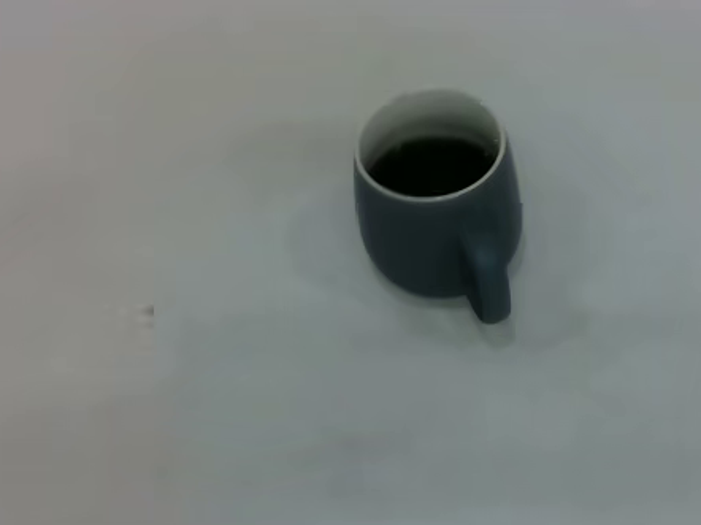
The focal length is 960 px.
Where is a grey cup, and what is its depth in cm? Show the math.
Pixel: (427, 222)
Opposite edges: (437, 91), (437, 297)
Span in the image = 297 - 91 = 206 px
Real span: about 11.7 cm
Distance = focal length * real span / span in the image = 960 * 11.7 / 206 = 54.5 cm
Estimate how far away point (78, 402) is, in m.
0.55
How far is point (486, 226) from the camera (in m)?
0.51
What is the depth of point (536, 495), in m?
0.51
